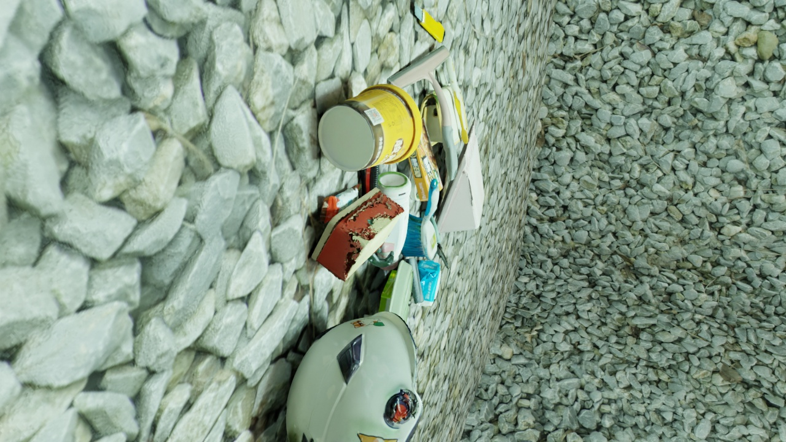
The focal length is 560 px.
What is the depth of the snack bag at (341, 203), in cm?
86.5
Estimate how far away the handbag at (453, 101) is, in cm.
120.3
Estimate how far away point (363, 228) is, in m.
0.839
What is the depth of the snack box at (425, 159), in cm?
112.1
